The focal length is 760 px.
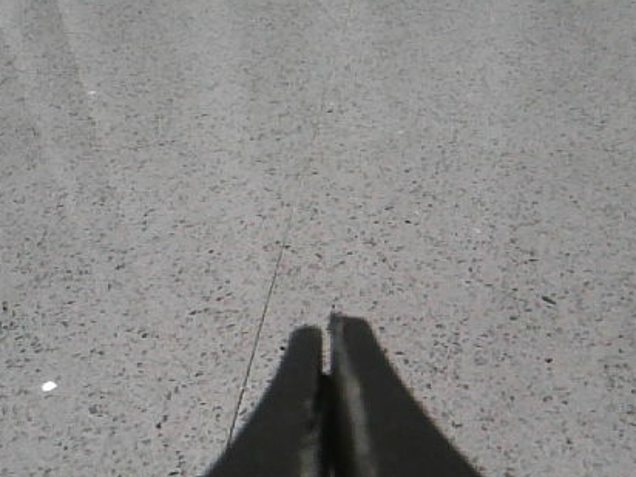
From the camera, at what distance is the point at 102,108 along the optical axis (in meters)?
0.478

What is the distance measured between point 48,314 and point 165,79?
0.694 feet

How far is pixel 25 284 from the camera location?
362 mm

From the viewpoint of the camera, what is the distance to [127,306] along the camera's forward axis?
34.7 cm

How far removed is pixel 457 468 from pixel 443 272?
281 mm

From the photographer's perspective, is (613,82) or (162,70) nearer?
(613,82)

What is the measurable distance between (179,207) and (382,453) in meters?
0.331

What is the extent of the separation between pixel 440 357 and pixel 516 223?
0.312 ft

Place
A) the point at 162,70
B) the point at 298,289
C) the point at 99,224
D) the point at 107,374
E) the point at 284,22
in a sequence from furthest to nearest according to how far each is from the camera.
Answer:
the point at 284,22
the point at 162,70
the point at 99,224
the point at 298,289
the point at 107,374

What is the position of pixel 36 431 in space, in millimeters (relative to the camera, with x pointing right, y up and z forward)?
(-108, -73, 301)

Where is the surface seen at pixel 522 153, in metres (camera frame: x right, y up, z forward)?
(0.114, 0.047, 0.421)

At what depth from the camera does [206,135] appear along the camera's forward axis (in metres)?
0.449

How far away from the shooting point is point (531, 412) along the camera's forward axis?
296 millimetres

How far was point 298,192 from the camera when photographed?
15.90 inches

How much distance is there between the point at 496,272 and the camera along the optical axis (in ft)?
1.156

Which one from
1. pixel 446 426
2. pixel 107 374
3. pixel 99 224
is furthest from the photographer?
pixel 99 224

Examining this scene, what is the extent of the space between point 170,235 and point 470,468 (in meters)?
0.319

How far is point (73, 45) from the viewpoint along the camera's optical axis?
549mm

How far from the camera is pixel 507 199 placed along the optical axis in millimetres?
391

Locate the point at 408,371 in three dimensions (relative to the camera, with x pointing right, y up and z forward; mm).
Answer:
(36, -53, 313)

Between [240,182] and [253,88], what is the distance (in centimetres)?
10.2

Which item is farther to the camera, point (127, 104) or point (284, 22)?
point (284, 22)

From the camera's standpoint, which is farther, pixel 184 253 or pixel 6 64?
pixel 6 64
